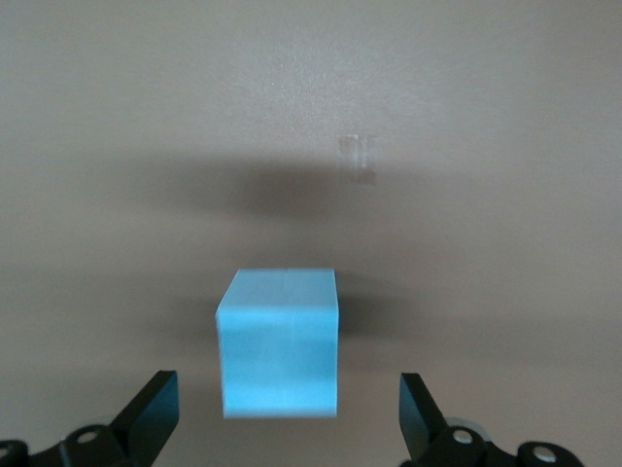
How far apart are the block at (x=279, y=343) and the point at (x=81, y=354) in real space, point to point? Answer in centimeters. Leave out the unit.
17.9
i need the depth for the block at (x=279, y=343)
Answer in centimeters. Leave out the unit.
19.5
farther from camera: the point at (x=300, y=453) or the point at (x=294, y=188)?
point at (x=300, y=453)
